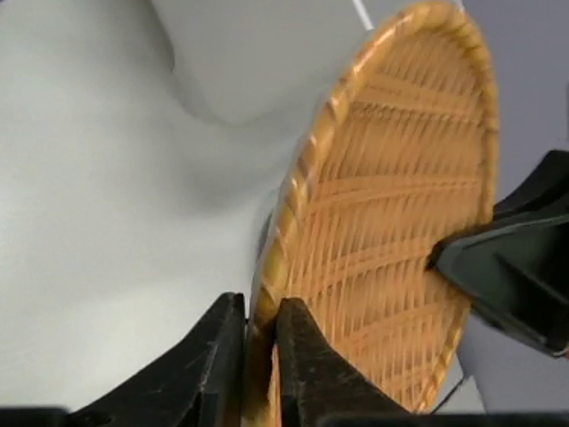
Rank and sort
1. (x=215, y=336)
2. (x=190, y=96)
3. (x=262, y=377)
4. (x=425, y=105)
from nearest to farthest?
(x=215, y=336) < (x=262, y=377) < (x=425, y=105) < (x=190, y=96)

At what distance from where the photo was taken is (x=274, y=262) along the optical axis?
5.43 inches

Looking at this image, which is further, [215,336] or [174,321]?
[174,321]

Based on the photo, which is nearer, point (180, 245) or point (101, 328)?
point (101, 328)

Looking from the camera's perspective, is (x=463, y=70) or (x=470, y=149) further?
(x=470, y=149)

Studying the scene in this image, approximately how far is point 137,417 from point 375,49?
11.6 centimetres

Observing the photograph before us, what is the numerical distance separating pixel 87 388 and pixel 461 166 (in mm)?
227

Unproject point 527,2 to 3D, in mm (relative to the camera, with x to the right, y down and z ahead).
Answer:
(292, -254, 725)

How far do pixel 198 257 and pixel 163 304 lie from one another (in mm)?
54

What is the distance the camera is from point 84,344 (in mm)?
328

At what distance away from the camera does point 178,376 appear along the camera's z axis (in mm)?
92

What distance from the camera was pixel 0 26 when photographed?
0.354 meters

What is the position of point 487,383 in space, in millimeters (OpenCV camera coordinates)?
(271, 227, 780)

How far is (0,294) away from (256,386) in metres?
0.212

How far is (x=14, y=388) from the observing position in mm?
287

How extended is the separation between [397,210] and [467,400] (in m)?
0.613

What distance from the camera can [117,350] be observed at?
13.60 inches

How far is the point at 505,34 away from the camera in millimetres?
741

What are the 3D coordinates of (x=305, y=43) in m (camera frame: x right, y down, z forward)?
(0.013, -0.112, 0.398)

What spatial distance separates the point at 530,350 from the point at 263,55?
0.546 metres

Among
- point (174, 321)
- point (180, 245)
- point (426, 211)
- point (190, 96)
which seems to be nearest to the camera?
point (426, 211)

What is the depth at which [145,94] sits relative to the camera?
441 millimetres

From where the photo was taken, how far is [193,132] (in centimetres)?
47.4
